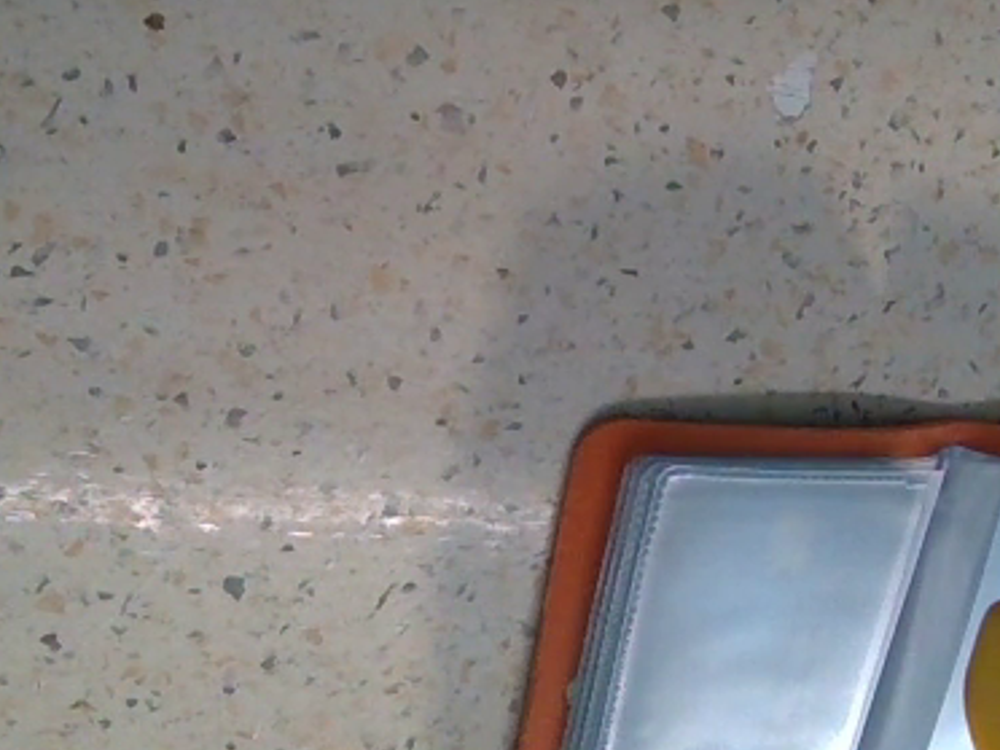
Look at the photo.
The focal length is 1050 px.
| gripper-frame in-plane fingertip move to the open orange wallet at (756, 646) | 2.1 inches to the right; 2.7 inches down |
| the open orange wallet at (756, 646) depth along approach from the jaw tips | 2.5 inches |
